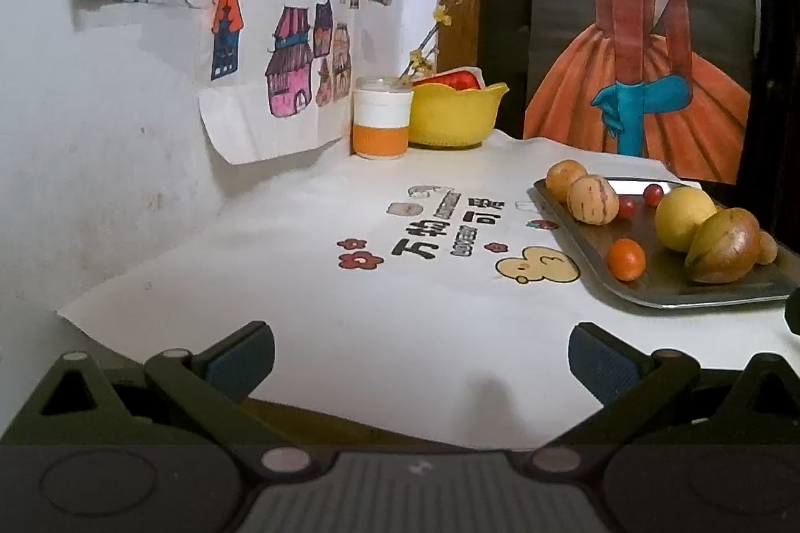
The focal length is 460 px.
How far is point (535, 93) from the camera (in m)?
1.052
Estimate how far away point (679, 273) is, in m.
0.313
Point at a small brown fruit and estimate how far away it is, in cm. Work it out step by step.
Position in the image: (591, 202)
Opposite edges: (589, 223), (598, 175)
Size in pixels = sqrt((598 - 589)^2 + (223 - 175)^2) = 49 px
Physical size: about 4.6 cm
Distance from the camera = focal length * physical size / size in pixels = 460 * 4.6 / 49 = 43.2 cm
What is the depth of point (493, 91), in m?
0.672
